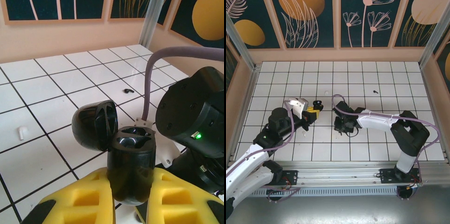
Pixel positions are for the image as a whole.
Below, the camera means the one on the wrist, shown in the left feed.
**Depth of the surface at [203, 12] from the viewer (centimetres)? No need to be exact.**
67 centimeters

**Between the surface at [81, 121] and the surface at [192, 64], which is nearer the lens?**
the surface at [81, 121]

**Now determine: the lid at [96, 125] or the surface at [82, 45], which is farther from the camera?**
the surface at [82, 45]

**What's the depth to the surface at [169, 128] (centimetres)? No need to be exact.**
15 centimeters

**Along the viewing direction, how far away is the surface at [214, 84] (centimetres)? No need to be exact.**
13 centimeters

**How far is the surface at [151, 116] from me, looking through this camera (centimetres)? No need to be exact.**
50 centimeters

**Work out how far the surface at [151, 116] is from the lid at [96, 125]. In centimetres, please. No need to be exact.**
44 centimeters

